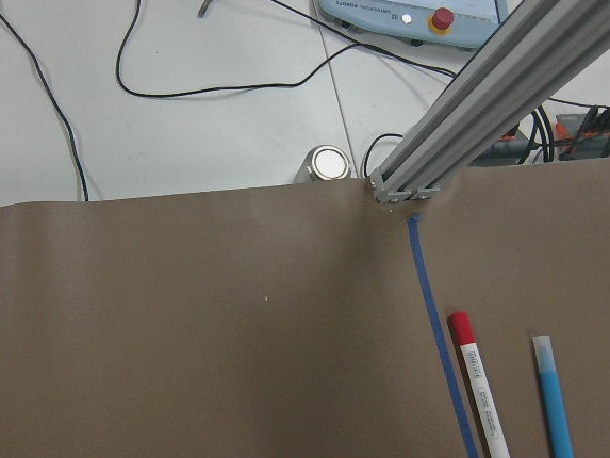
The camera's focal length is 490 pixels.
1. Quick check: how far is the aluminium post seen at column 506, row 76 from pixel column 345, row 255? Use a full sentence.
The aluminium post seen at column 506, row 76 and pixel column 345, row 255 are 22.3cm apart.
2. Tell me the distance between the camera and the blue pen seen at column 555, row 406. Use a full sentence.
Seen from the camera, the blue pen seen at column 555, row 406 lies at a depth of 47.6cm.
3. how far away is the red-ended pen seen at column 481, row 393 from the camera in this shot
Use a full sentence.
Along the camera's viewing axis, the red-ended pen seen at column 481, row 393 is 46.1cm out.
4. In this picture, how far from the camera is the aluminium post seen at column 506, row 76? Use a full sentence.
In this image, the depth of the aluminium post seen at column 506, row 76 is roughly 32.0cm.
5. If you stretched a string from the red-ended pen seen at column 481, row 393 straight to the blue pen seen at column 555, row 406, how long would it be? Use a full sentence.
Taking depth into account, the red-ended pen seen at column 481, row 393 and the blue pen seen at column 555, row 406 are 7.8cm apart.
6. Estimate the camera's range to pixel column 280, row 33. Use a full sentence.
The distance between the lens and pixel column 280, row 33 is 68.8cm.
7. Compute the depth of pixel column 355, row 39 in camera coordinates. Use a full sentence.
As far as I can tell, pixel column 355, row 39 is 71.4cm from the camera.
